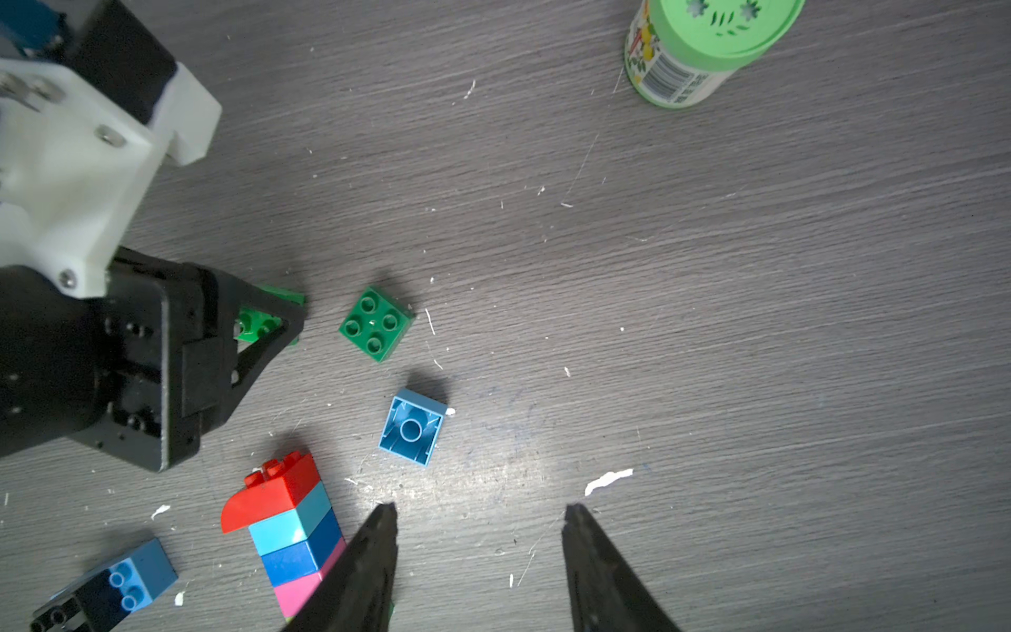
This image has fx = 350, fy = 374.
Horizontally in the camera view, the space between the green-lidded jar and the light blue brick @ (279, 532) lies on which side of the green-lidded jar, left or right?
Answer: left
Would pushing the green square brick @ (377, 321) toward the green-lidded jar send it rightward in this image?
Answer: yes
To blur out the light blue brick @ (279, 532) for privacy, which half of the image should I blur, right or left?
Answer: left
